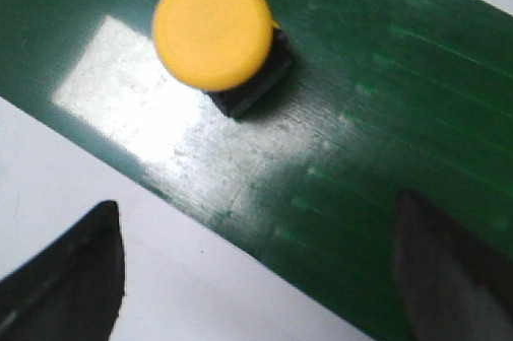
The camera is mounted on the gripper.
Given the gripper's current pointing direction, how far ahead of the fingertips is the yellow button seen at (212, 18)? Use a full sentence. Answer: Looking down the gripper's axis, the fingertips are behind the yellow button seen at (212, 18) by 5.0 cm.
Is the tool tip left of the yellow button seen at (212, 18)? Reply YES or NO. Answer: NO.
